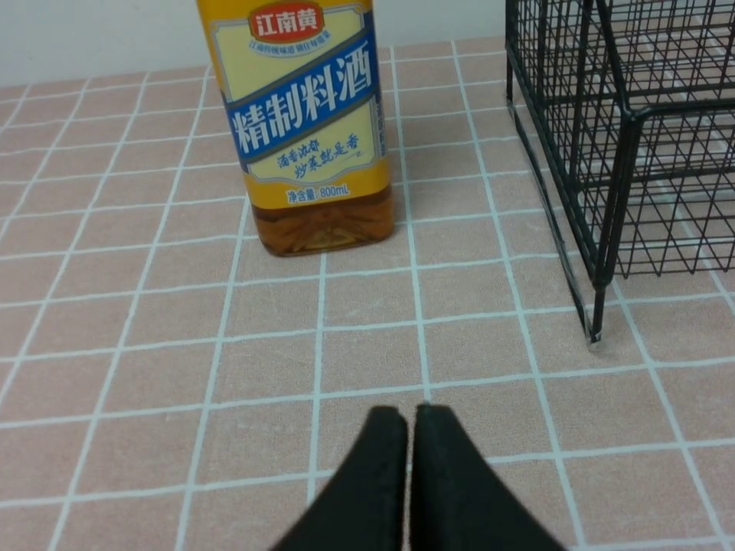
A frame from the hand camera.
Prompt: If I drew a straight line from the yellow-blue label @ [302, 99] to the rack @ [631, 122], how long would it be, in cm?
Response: Somewhere around 14.6 cm.

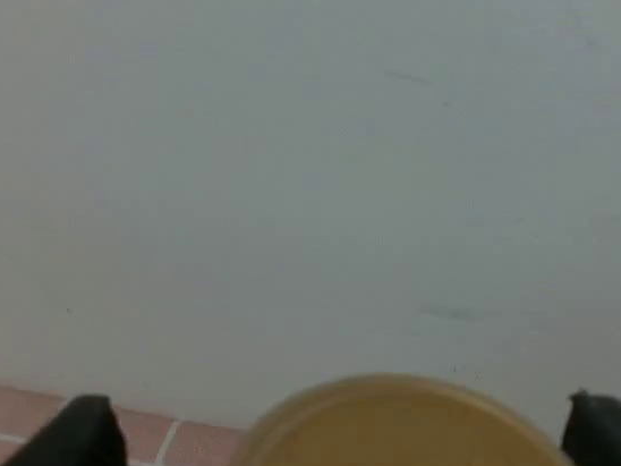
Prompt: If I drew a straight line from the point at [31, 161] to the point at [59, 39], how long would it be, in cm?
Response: Somewhere around 5.5 cm.

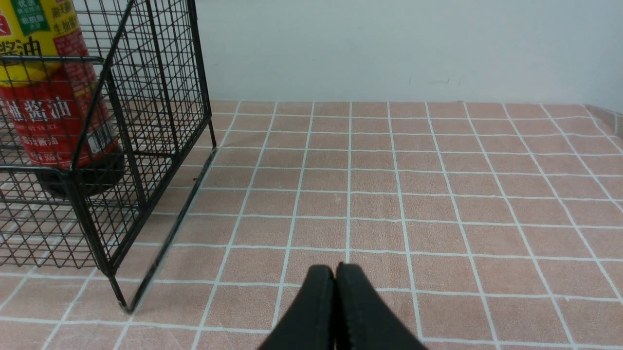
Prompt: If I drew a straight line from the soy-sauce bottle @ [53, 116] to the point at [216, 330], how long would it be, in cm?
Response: Somewhere around 19.6 cm.

